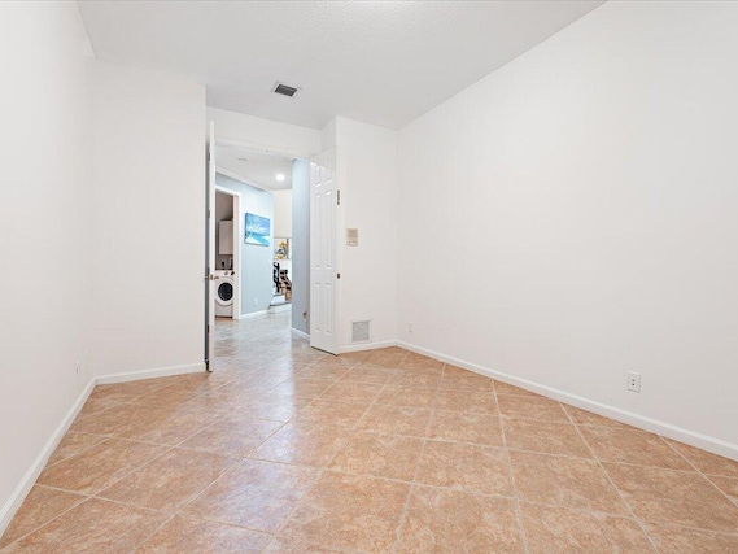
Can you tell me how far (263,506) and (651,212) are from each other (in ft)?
8.70

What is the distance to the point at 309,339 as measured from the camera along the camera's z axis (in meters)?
4.97

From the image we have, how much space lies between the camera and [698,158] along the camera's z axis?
76.5 inches

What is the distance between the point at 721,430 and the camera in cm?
186

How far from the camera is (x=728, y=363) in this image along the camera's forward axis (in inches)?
72.4

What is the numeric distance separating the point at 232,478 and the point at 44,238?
1551 millimetres

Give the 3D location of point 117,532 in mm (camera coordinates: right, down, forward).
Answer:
(-945, 960, 1338)

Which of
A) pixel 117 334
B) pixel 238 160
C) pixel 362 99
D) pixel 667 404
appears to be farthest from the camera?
pixel 238 160

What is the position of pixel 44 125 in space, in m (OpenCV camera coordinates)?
(-1.67, -0.78, 1.84)

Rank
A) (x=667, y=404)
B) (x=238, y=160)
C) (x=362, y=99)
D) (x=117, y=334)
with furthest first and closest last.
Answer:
(x=238, y=160), (x=362, y=99), (x=117, y=334), (x=667, y=404)

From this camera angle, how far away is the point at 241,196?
715 centimetres

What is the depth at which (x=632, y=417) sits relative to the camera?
2.22m

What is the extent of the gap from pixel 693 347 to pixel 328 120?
404 centimetres

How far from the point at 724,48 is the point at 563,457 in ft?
7.67

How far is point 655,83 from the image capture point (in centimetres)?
212

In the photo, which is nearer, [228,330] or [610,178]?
[610,178]

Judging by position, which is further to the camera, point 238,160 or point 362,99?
point 238,160

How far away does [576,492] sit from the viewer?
156cm

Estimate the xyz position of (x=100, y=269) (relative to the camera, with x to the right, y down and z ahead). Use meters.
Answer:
(-2.31, -0.07, 3.07)

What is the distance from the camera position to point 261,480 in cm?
168

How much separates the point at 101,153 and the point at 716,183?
4.37 metres

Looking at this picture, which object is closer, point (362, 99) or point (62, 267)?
point (62, 267)

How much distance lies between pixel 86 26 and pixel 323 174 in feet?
7.86
